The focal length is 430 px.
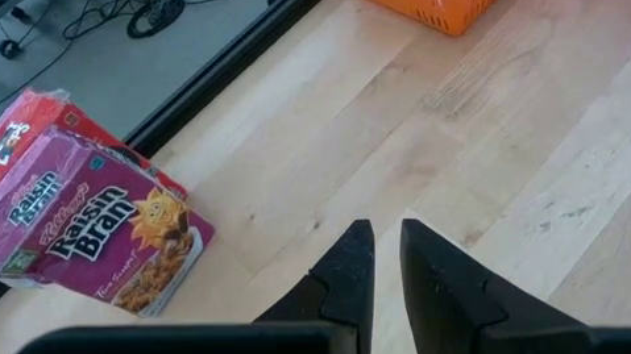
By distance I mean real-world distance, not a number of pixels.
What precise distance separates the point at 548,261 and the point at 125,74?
6.780 ft

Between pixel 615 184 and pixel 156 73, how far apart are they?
192.0cm

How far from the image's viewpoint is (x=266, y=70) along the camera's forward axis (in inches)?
14.94

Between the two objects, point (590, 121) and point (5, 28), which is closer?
point (590, 121)

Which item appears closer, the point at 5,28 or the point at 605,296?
the point at 605,296

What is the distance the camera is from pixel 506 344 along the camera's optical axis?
50mm

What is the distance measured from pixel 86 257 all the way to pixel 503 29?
0.32 m

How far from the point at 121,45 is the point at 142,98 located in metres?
0.46

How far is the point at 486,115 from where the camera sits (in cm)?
28.1

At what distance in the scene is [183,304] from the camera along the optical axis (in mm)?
298

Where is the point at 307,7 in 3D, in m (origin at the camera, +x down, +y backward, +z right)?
(-0.159, -0.394, -0.007)

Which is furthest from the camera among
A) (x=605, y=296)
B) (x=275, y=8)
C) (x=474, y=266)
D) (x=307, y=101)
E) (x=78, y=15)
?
(x=78, y=15)

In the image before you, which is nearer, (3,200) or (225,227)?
(3,200)

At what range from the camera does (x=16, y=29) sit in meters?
2.59

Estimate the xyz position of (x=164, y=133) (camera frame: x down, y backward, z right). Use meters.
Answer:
(-0.038, -0.377, -0.131)

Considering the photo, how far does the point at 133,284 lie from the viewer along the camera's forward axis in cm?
27.1

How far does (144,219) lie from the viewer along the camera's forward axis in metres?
0.26

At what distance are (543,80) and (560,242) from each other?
114mm

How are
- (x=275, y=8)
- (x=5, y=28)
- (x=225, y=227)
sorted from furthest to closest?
(x=5, y=28)
(x=275, y=8)
(x=225, y=227)

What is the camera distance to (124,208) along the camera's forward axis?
0.25 meters

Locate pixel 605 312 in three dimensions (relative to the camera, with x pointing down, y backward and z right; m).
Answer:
(0.068, -0.206, 0.145)

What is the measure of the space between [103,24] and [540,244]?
2523mm

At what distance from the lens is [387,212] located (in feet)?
0.90
